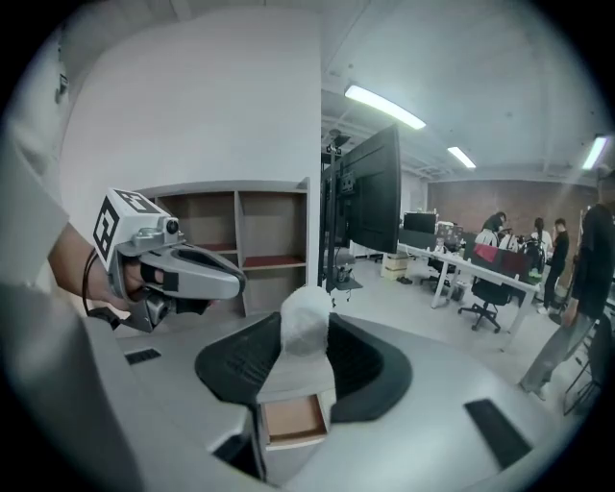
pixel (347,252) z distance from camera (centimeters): 380.4
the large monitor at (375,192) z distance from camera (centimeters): 78.9
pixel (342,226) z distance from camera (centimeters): 117.3
